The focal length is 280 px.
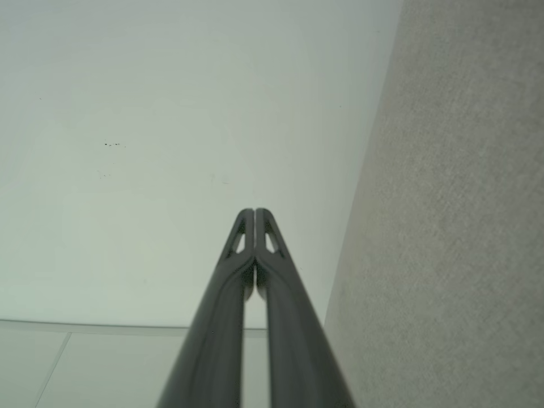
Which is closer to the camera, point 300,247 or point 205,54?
point 205,54

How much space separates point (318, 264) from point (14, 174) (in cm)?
84.0

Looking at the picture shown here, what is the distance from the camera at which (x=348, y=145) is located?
1.988 feet

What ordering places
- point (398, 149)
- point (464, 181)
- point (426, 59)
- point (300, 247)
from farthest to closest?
1. point (300, 247)
2. point (398, 149)
3. point (426, 59)
4. point (464, 181)

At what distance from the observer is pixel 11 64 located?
48.8 cm

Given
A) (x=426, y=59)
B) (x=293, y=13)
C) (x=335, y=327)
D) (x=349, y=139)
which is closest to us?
(x=426, y=59)

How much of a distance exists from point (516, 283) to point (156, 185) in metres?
0.656

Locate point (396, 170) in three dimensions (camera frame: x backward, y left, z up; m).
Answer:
(-0.285, -0.124, 0.034)

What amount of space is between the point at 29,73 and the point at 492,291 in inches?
30.08

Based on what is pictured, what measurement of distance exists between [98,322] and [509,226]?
123.5cm

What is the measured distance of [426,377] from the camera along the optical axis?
0.234 m

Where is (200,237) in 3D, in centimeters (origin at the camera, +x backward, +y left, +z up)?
(-75.8, 19.7, -9.1)

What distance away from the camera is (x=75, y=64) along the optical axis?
1.624 feet

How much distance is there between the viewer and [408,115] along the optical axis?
26.3cm

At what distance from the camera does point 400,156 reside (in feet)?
0.906

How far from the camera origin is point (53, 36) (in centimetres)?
46.6

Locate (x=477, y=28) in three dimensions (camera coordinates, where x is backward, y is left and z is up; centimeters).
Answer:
(-17.8, -13.1, 11.2)

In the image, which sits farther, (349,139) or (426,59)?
(349,139)

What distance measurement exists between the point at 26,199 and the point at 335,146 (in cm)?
79.4

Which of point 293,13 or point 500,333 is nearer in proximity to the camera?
point 500,333

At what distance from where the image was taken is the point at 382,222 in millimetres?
315

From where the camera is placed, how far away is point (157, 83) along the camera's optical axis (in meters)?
0.521

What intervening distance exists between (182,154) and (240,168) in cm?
13.5
